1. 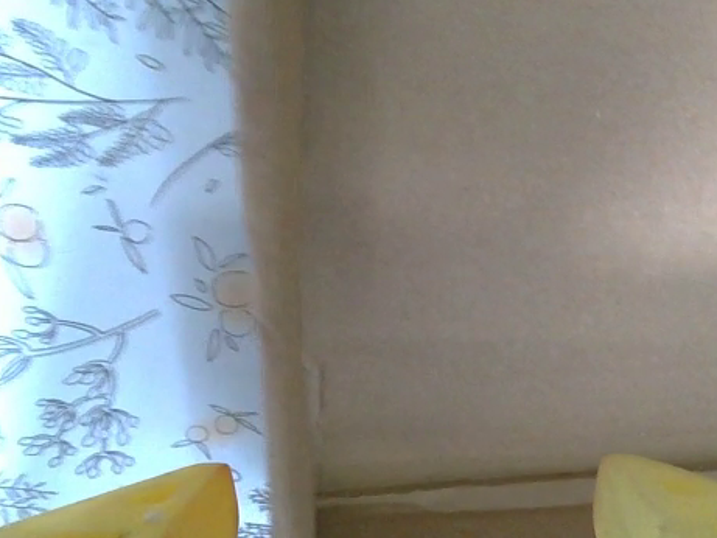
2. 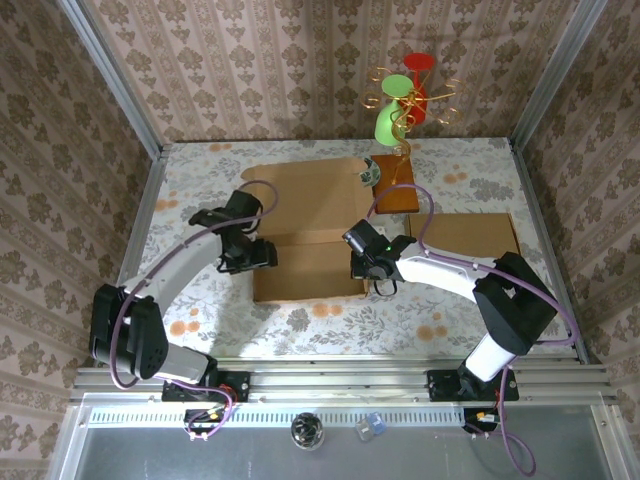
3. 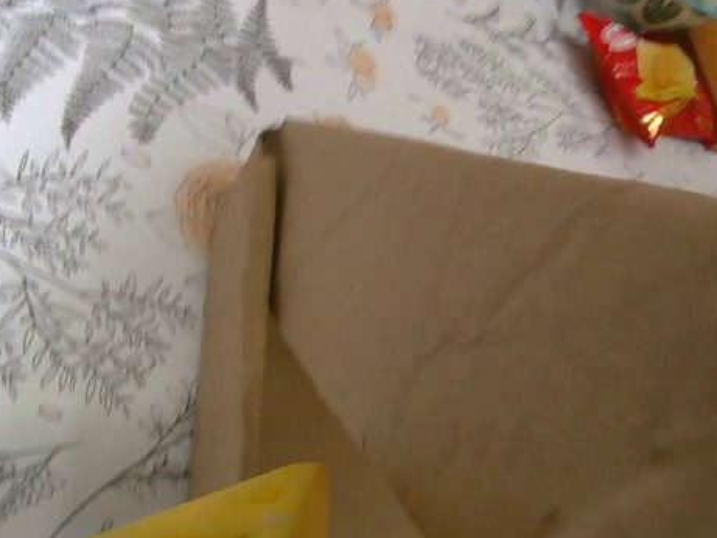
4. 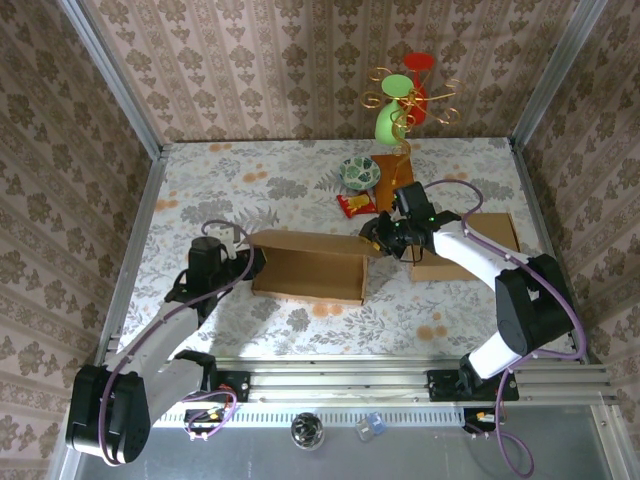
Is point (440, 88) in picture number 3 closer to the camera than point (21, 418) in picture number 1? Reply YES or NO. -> NO
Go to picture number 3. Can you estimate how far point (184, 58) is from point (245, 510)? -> 192 mm
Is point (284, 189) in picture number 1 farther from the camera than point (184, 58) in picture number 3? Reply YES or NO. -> NO
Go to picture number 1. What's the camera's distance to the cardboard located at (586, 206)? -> 178 mm
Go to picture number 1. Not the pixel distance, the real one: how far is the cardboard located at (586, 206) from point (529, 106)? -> 35 mm
